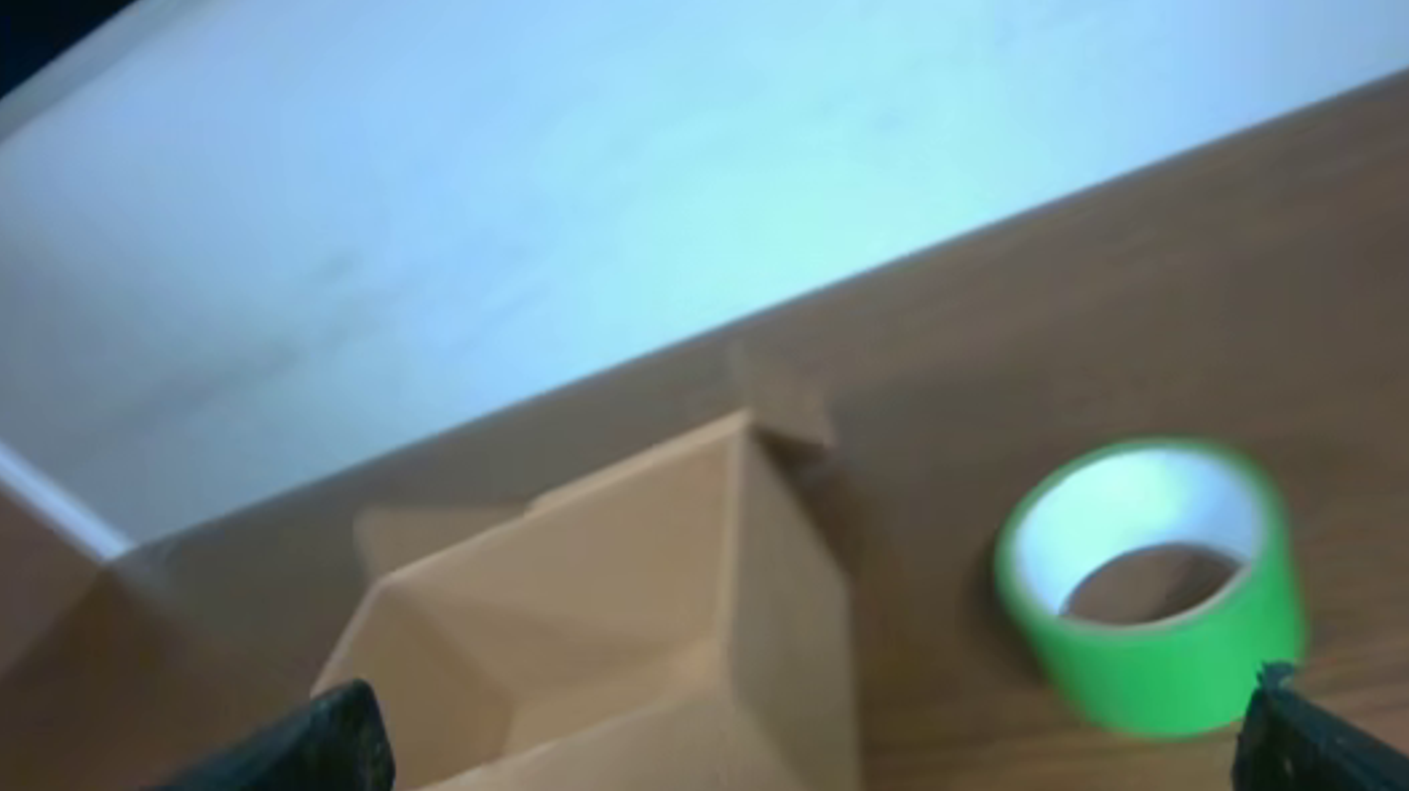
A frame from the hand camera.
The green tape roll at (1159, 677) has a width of 9 cm.
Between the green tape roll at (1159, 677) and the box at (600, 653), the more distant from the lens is the box.
